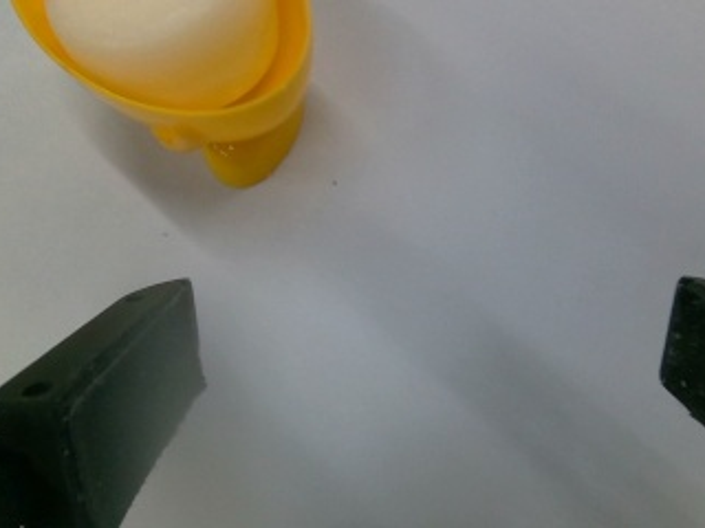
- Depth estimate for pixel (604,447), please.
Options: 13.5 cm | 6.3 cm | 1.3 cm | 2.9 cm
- 13.5 cm
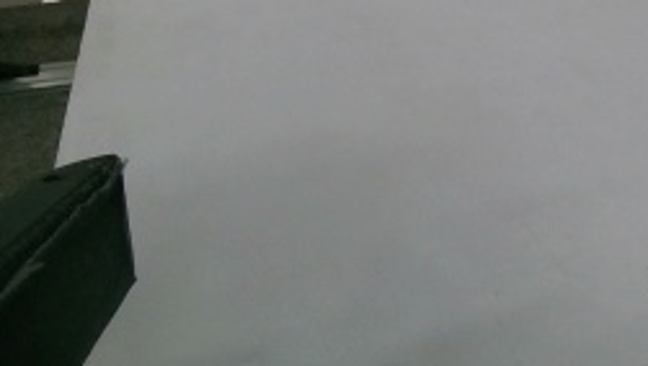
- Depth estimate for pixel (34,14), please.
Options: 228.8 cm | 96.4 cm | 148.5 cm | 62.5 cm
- 148.5 cm
